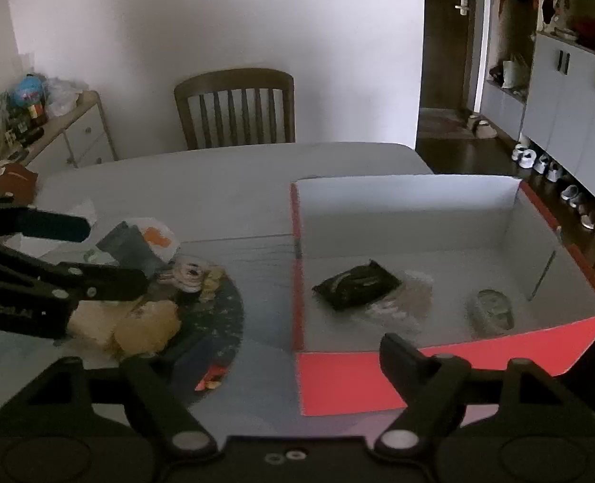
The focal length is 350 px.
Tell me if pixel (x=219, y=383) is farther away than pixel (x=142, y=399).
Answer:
Yes.
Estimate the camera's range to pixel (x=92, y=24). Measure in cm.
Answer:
Approx. 99.1 centimeters.
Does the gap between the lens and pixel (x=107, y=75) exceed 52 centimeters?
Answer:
Yes.
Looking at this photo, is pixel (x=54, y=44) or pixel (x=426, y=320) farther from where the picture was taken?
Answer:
Pixel (x=54, y=44).
